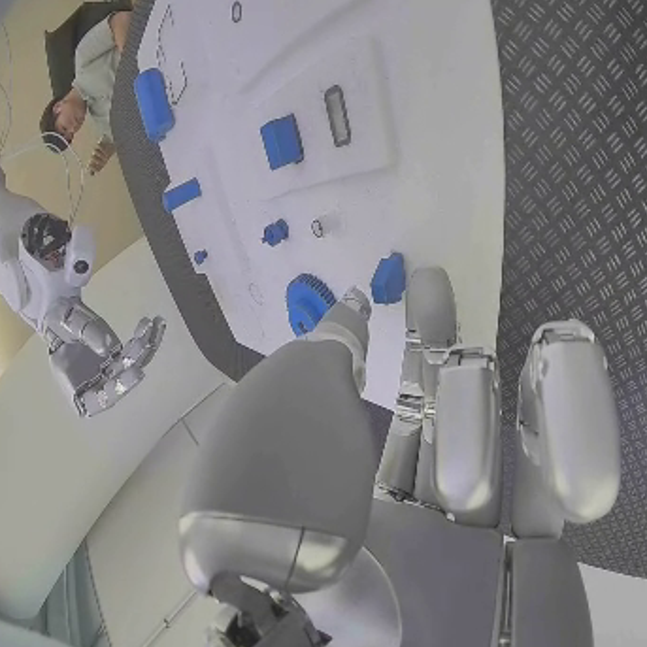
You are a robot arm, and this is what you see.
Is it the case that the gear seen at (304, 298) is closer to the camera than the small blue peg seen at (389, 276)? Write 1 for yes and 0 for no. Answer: 0
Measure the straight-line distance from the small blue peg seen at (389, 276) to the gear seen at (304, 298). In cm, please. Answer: approximately 8.7 cm
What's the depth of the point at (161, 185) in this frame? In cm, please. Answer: approximately 33.9 cm
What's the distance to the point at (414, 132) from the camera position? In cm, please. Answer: approximately 10.0 cm
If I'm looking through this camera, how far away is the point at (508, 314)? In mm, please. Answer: approximately 113 mm
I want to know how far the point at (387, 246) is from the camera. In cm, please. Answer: approximately 14.3 cm
